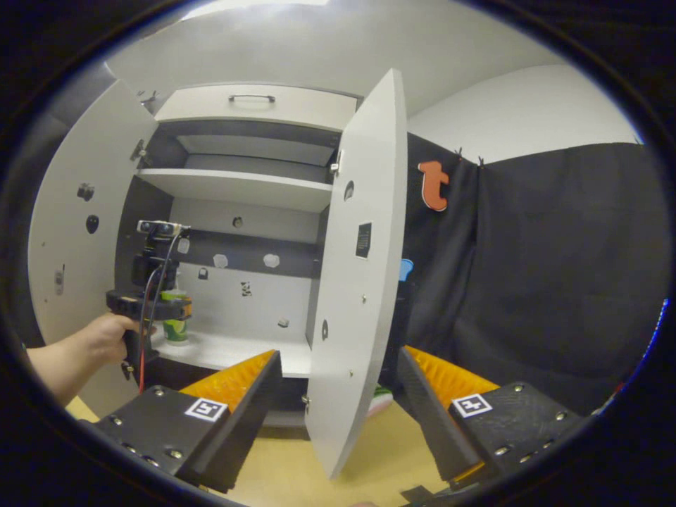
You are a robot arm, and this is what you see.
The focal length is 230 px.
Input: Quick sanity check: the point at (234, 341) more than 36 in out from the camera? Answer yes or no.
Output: No.
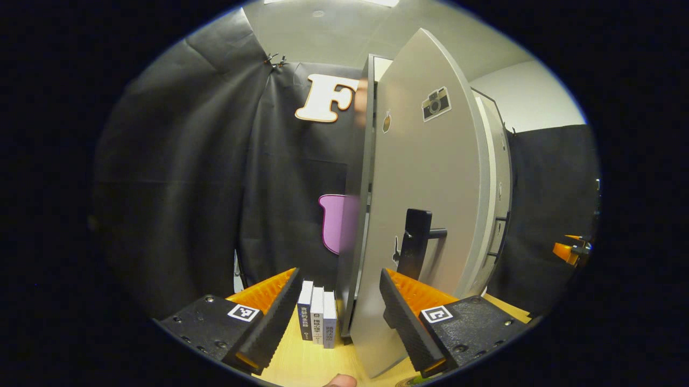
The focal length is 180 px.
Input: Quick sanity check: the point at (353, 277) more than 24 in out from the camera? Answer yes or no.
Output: No.
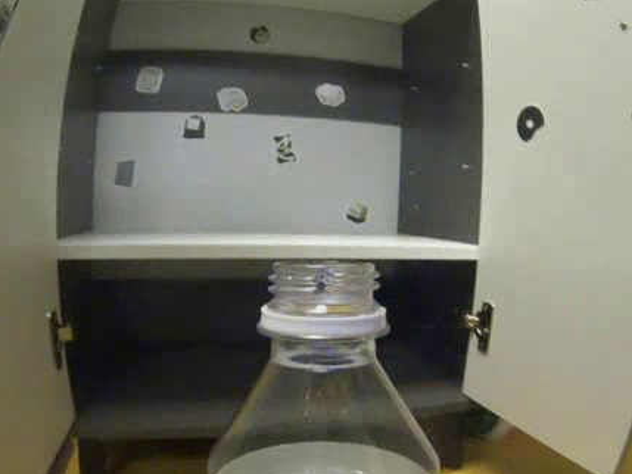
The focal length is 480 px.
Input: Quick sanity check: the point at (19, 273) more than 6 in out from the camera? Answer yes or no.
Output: Yes.
